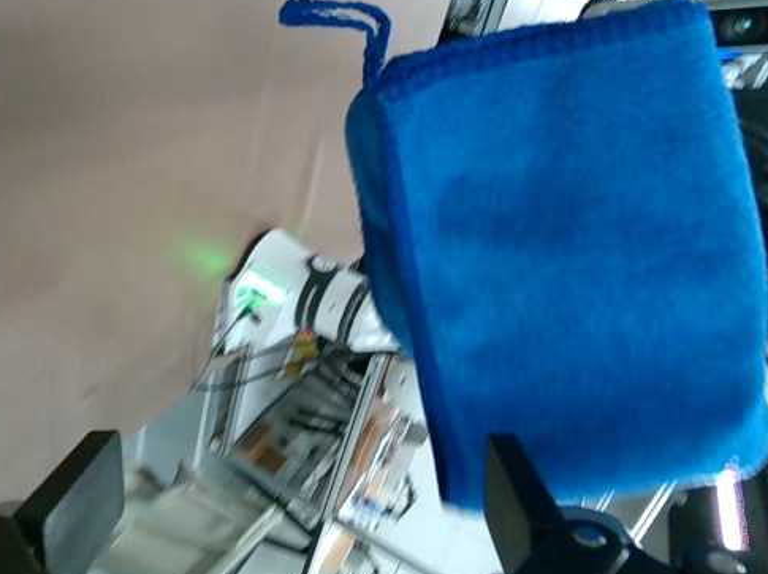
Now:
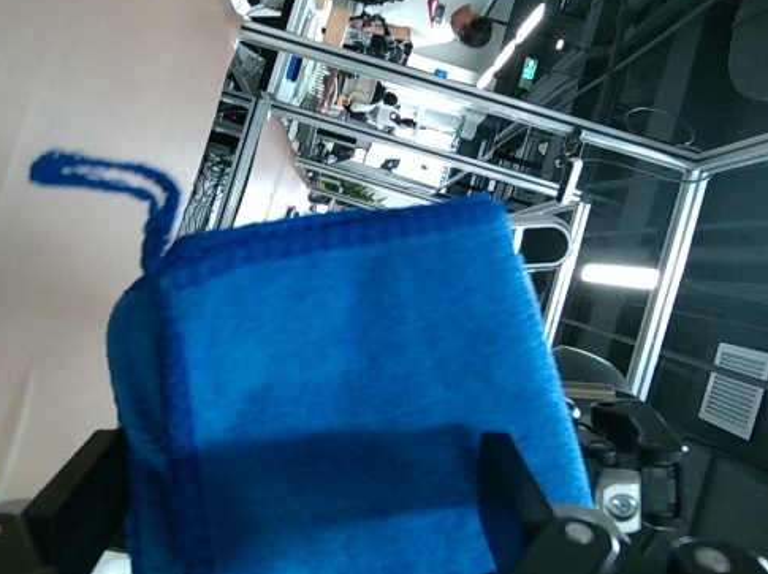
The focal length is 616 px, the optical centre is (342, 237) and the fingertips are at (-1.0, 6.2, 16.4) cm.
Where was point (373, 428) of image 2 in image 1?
[555, 212]
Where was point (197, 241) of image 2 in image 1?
[405, 61]
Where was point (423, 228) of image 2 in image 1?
[609, 37]
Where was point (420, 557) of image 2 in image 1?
[589, 315]
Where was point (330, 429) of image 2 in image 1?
[516, 211]
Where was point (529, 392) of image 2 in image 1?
[706, 186]
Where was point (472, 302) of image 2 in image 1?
[654, 104]
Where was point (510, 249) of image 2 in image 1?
[702, 51]
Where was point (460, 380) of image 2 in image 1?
[637, 174]
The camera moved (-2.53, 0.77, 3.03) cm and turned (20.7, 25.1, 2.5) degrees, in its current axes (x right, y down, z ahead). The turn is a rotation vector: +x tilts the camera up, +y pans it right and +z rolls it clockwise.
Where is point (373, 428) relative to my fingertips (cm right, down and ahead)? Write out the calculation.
In image 1: (555, 212)
Lens distortion: small
Corrected for the turn = (555, 212) rotated by (-20.7, -25.1, -2.5) degrees = (281, 437)
Disparity in x = 281 − 373 = -92 px
Pixels from centre = 281 − 342 = -61 px
Depth = (focal length × move right − pixels from centre × move ahead) ÷ disparity = (616 × (-2.53) − (-61) × 3.03) ÷ (-92) = (-1558.48 − (-184.83)) ÷ (-92) = -1373.65 ÷ (-92) = 14.9 cm
Right of the camera = (x − centre x) × depth ÷ focal length = (373 − 342) × 14.9 ÷ 616 = 0.7 cm
Down from the camera = (y − centre y) × depth ÷ focal length = (428 − 237) × 14.9 ÷ 616 = 4.6 cm
Offset = (right, down, depth) − fingertips = (0.7, 4.6, 14.9) − (-1.0, 6.2, 16.4) = (1.7, -1.6, -1.5) cm
Between the fingers? maybe
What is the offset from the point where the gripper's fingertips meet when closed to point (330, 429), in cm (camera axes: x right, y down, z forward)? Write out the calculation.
In image 1: (516, 211)
Lens distortion: small
Corrected for the turn = (516, 211) rotated by (-20.7, -25.1, -2.5) degrees = (243, 440)
Disparity in x = 243 − 330 = -87 px
Pixels from centre = 243 − 342 = -99 px
Depth = (focal length × move right − pixels from centre × move ahead) ÷ disparity = (616 × (-2.53) − (-99) × 3.03) ÷ (-87) = (-1558.48 − (-299.97)) ÷ (-87) = -1258.51 ÷ (-87) = 14.5 cm
Right of the camera = (x − centre x) × depth ÷ focal length = (330 − 342) × 14.5 ÷ 616 = -0.3 cm
Down from the camera = (y − centre y) × depth ÷ focal length = (429 − 237) × 14.5 ÷ 616 = 4.5 cm
Offset = (right, down, depth) − fingertips = (-0.3, 4.5, 14.5) − (-1.0, 6.2, 16.4) = (0.7, -1.7, -1.9) cm
Between the fingers? no
